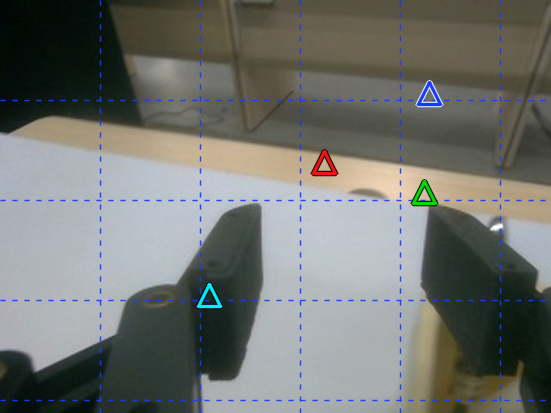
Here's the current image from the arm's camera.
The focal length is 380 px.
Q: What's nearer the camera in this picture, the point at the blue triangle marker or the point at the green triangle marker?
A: the point at the green triangle marker
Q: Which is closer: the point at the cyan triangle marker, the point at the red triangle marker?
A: the point at the cyan triangle marker
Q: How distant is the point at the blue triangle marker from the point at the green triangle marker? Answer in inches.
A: 79.9 in
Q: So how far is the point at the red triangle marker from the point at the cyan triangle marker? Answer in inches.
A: 15.6 in
